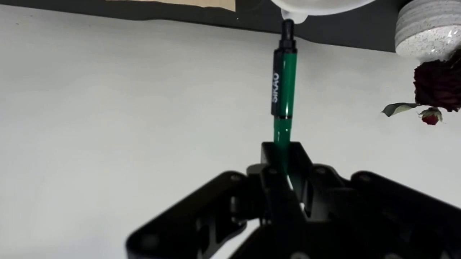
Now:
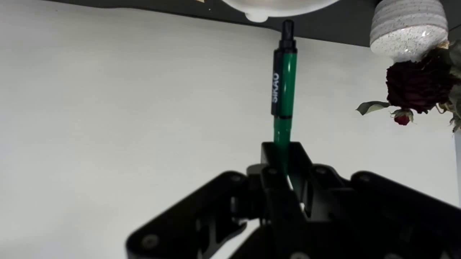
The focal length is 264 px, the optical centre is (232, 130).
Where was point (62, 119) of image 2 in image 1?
[95, 126]
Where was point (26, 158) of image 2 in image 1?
[61, 164]
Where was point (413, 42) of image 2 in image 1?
[440, 42]
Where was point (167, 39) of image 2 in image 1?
[194, 49]
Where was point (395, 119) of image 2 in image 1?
[423, 119]
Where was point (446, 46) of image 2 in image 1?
out of view
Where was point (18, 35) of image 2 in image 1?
[58, 48]
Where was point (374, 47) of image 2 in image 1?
[400, 49]
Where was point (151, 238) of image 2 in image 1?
on the gripper
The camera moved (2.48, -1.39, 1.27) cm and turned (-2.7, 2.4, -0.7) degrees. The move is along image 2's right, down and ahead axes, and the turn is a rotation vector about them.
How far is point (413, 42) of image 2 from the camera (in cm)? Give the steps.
Match in image 1: (440, 42)
Lens distortion: small
Without the rotation = (440, 42) rotated by (2.7, -2.4, 0.7) degrees = (427, 33)
Disparity in x = 427 - 413 = 14 px
Pixels from centre = 427 - 232 = 195 px
Depth = (focal length · move right - pixels from centre · move ahead) / disparity = (264 · 2.48 - 195 · 1.27) / 14 = (654.72 - 247.65) / 14 = 407.07 / 14 = 29.1 cm
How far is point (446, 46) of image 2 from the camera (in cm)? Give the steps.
Match in image 1: out of view, so can't triangulate
Depth by eye ≈ 29.3 cm
